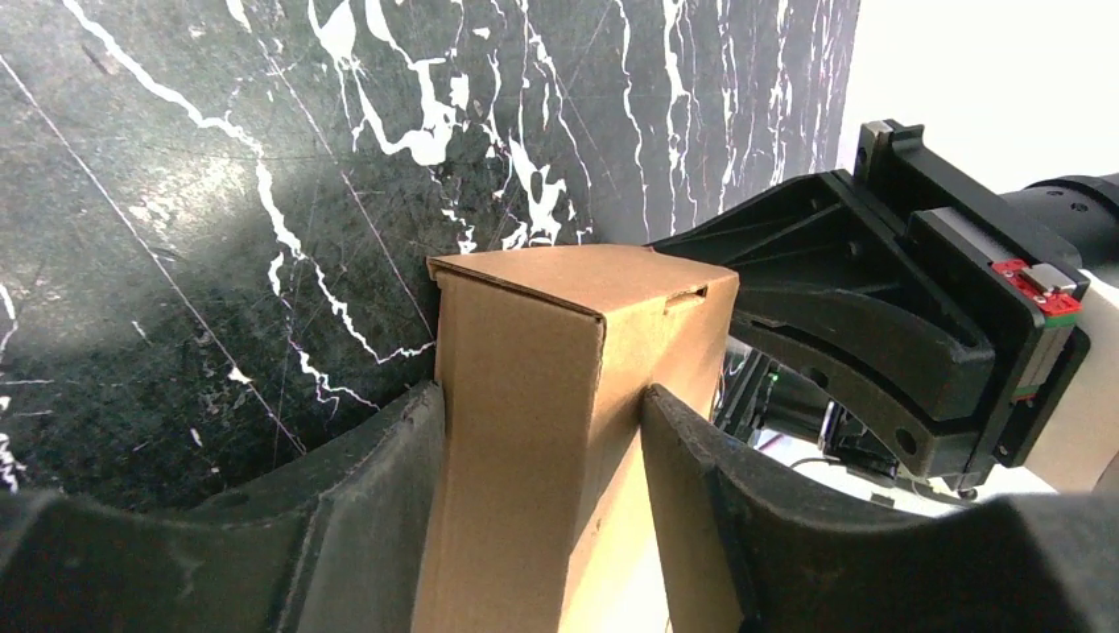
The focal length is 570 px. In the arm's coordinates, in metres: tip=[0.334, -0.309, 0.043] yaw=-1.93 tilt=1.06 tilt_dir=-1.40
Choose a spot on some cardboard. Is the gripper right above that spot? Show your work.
Cardboard: pixel (577, 323)
Spot straight below the gripper: (540, 389)
Error right in the image: about -0.016 m, ignoring height (the point only appears right of the landing spot because of the viewpoint)
Error up in the image: about 0.030 m
Image right, in the arm's axes = (cos(yaw), sin(yaw)) = (cos(-1.93), sin(-1.93)) = (-0.352, -0.936)
Image up, in the arm's axes = (-sin(yaw), cos(yaw)) = (0.936, -0.352)
Move = error right * image right + error up * image up = -0.016 * (-0.352, -0.936) + 0.030 * (0.936, -0.352) = (0.034, 0.004) m
Target = tip + move = (0.334, -0.309) + (0.034, 0.004) = (0.368, -0.305) m
Distance to move = sqrt(0.034^2 + 0.004^2) = 0.034 m
Lined up (within 0.02 m)? 0.034 >= 0.02, so no
